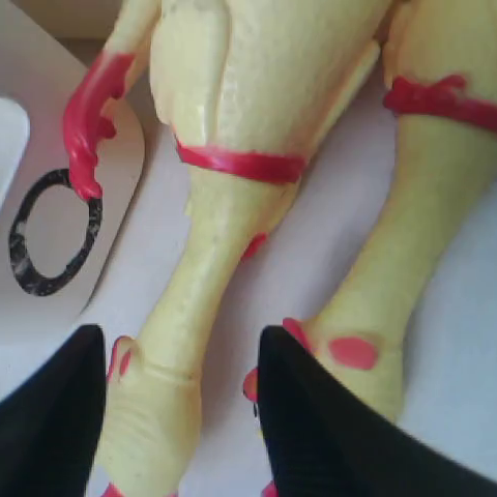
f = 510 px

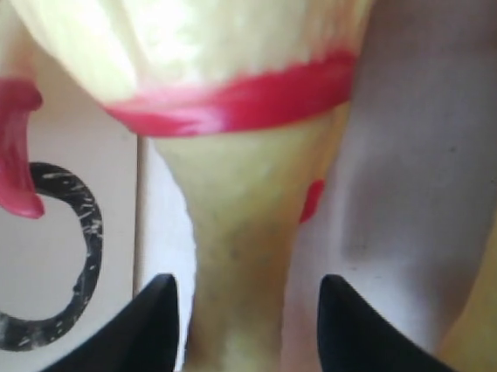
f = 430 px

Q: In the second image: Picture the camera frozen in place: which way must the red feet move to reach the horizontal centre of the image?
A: right
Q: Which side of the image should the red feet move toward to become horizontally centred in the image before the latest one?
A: right
